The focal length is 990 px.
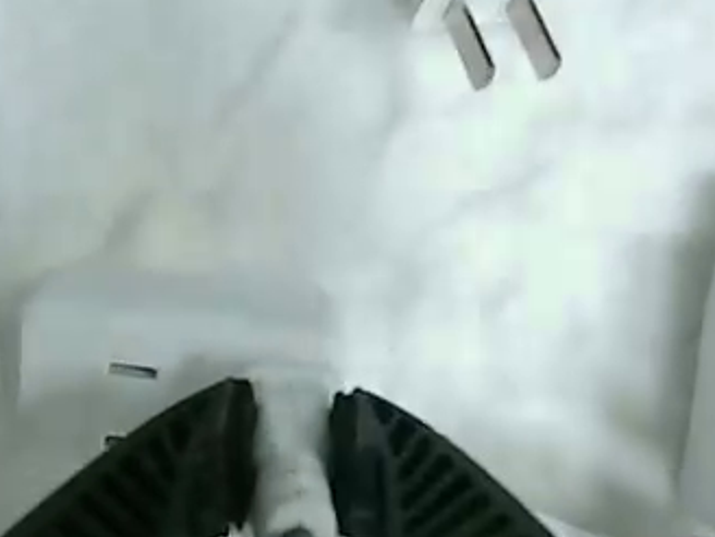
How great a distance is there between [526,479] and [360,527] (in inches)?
1.74

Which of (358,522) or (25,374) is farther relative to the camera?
(25,374)

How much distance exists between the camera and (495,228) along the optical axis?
0.16 m

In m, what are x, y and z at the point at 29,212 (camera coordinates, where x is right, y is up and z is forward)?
(-0.052, 0.009, 0.154)

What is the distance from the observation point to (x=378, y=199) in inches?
6.18

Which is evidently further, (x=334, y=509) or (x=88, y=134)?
(x=88, y=134)

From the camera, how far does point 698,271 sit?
158 millimetres

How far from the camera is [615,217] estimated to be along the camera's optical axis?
0.16m

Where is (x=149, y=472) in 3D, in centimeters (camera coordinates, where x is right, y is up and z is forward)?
(-2.4, -2.3, 11.3)

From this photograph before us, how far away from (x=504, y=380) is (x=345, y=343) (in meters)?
0.03

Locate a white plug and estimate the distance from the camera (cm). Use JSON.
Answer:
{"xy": [291, 479], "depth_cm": 12.4}

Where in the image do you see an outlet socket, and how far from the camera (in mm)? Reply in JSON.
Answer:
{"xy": [155, 343], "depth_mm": 146}

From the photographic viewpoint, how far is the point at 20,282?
0.504ft

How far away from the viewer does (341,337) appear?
0.507ft

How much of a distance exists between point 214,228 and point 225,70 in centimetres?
2.5

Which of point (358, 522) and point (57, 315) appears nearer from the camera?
point (358, 522)

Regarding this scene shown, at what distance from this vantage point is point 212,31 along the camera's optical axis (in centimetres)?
15.7

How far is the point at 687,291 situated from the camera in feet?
0.52
